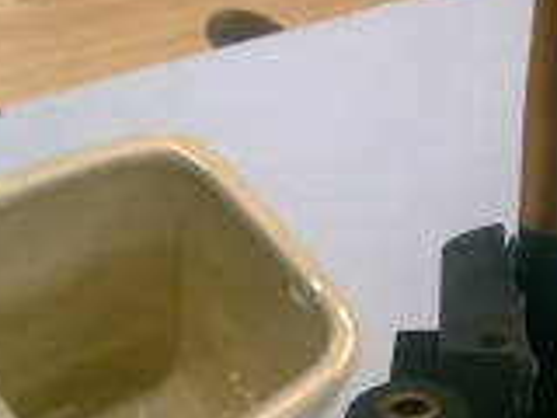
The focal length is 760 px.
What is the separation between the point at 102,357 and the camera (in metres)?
0.26

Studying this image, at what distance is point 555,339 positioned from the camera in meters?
0.09

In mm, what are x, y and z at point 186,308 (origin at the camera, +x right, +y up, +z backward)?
(-28, -32, -250)

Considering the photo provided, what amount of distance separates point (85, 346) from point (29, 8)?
0.722ft

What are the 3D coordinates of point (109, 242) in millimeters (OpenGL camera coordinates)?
(-44, -10, -222)

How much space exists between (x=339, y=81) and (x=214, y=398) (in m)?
0.20

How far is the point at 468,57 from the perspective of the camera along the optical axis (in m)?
0.46

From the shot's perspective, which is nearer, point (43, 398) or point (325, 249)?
point (43, 398)

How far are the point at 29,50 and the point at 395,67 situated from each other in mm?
181

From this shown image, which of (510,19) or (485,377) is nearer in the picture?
(485,377)

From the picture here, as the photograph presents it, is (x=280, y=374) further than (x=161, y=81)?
No

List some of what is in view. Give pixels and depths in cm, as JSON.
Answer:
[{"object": "cream square cup", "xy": [116, 339], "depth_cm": 26.0}]

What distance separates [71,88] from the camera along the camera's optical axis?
358 millimetres

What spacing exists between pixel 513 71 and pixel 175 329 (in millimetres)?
298

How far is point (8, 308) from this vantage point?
216mm

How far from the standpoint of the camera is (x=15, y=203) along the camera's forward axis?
7.34 inches

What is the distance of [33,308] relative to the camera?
0.735ft

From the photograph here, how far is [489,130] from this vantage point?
16.56 inches
